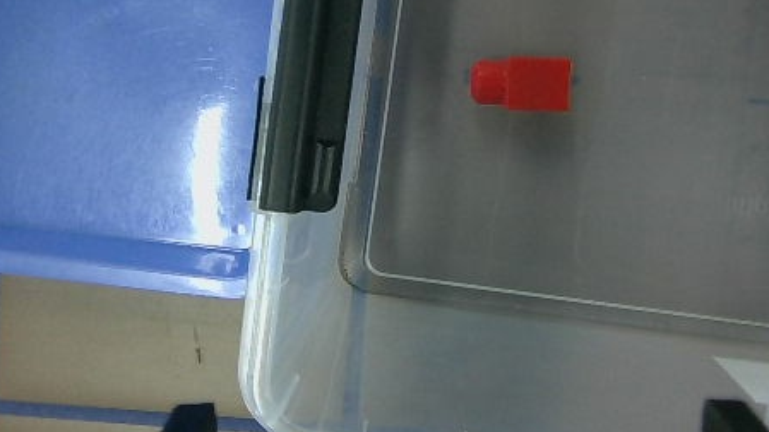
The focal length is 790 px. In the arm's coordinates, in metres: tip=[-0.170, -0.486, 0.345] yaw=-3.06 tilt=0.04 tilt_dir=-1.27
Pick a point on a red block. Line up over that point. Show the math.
Red block: at (523, 83)
Where the gripper would land: (427, 177)
Error right in the image ≈ 0.055 m
Error up in the image ≈ 0.061 m
Image right, in the arm's axes = (cos(yaw), sin(yaw)) = (cos(-3.06), sin(-3.06)) = (-0.997, -0.082)
Image up, in the arm's axes = (-sin(yaw), cos(yaw)) = (0.082, -0.997)
Move = error right × image right + error up × image up = 0.055 × (-0.997, -0.082) + 0.061 × (0.082, -0.997) = (-0.050, -0.065) m
Target = tip + move = (-0.170, -0.486) + (-0.050, -0.065) = (-0.220, -0.551) m
Distance to move = √((-0.050)² + (-0.065)²) = 0.082 m
Lined up already (within 0.02 m)? 0.082 ≥ 0.02, so no
